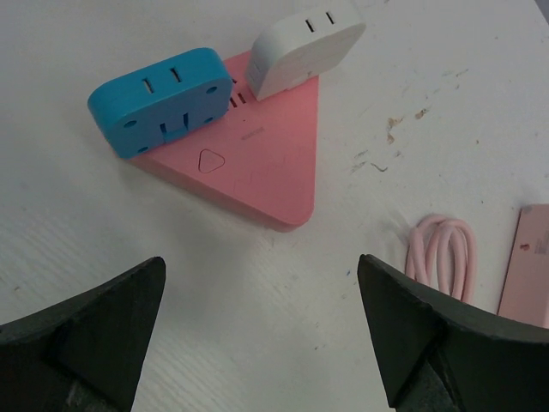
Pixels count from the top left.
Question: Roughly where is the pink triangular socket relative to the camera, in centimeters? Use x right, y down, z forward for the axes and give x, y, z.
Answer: (-1.3, -2.7, 20.2)

